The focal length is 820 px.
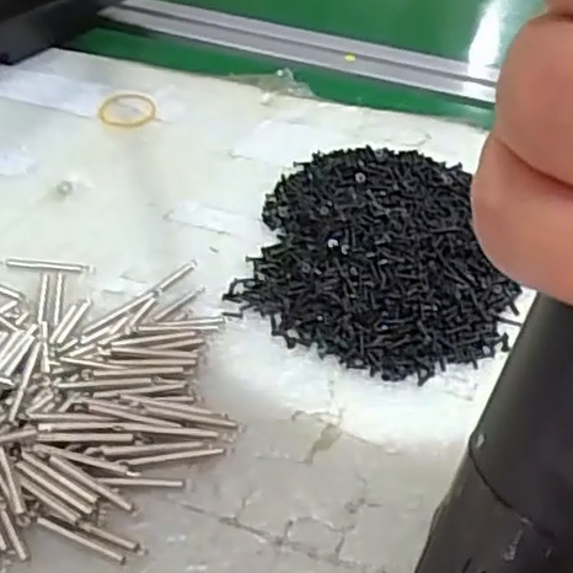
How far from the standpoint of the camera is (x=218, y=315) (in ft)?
1.043

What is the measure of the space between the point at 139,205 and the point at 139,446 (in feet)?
0.455

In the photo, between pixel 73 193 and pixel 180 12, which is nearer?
pixel 73 193

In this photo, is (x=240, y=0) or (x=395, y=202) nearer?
(x=395, y=202)

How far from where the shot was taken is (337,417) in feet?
0.916

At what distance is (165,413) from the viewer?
0.901ft

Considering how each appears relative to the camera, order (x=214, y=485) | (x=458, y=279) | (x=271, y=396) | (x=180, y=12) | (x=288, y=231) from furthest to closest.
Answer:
(x=180, y=12) > (x=288, y=231) > (x=458, y=279) > (x=271, y=396) > (x=214, y=485)

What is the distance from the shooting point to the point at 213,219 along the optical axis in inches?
14.28

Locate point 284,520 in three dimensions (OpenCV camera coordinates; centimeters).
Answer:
(-0.1, 7.2, 25.1)

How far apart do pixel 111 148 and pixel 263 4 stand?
908 mm

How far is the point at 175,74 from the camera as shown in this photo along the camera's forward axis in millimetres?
459

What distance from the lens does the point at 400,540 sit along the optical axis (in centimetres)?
24.4

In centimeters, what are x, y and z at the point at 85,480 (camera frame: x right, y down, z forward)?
(-6.2, 6.0, 25.4)

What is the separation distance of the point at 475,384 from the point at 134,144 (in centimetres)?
21.2

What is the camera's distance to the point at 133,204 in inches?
14.61

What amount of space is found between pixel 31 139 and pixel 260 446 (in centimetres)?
22.1

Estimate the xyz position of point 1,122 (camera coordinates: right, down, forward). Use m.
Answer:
(-0.145, -0.084, 0.422)

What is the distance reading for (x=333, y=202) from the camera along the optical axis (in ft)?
1.133

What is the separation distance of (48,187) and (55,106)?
0.073 meters

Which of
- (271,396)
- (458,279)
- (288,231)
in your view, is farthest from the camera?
(288,231)

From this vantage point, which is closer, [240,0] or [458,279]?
[458,279]

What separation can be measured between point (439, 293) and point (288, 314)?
0.190ft

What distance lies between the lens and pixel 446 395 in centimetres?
28.9
